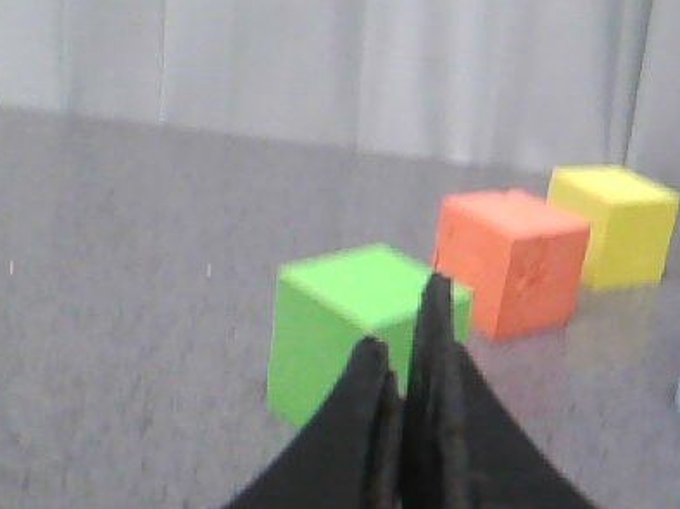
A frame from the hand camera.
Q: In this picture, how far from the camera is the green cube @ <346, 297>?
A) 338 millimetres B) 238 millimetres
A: A) 338 millimetres
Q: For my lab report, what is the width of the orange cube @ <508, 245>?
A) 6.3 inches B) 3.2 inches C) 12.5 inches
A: B) 3.2 inches
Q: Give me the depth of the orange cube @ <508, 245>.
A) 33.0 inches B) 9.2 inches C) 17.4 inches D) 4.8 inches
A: C) 17.4 inches
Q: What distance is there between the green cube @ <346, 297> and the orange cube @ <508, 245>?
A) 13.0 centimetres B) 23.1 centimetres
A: A) 13.0 centimetres
